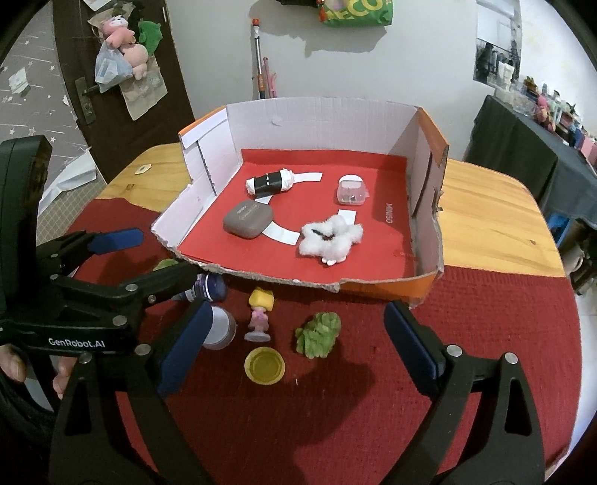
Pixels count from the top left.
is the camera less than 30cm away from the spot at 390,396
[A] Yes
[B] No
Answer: [A] Yes
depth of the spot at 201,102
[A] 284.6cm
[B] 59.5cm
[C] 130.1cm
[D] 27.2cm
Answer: [C] 130.1cm
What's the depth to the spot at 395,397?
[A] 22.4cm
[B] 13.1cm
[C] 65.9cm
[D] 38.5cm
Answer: [B] 13.1cm
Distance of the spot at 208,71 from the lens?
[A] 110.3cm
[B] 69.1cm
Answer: [A] 110.3cm
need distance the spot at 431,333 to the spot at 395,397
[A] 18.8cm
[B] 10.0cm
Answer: [B] 10.0cm
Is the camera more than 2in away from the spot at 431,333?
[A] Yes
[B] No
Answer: [A] Yes
